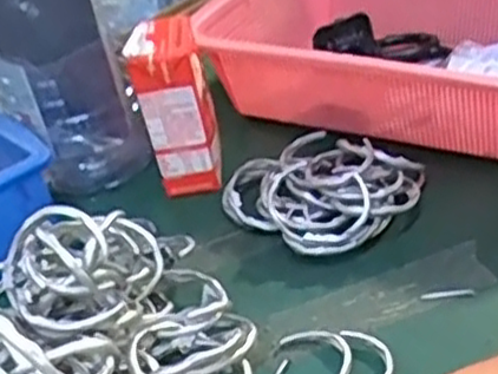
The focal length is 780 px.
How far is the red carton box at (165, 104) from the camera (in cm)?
56.1
